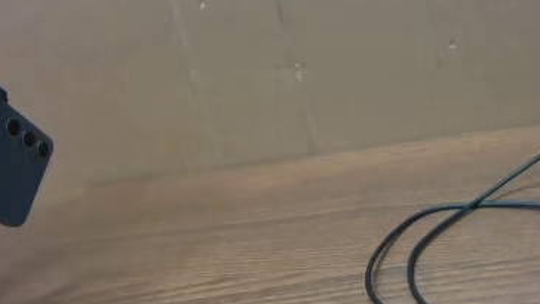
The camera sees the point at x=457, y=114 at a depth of 58.2 centimetres.
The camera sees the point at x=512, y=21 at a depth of 52.3 centimetres.
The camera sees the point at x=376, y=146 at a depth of 62.8 centimetres.
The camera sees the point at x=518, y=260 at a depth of 35.5 centimetres.
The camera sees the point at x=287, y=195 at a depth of 56.8 centimetres.
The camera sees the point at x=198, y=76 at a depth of 66.6 centimetres.
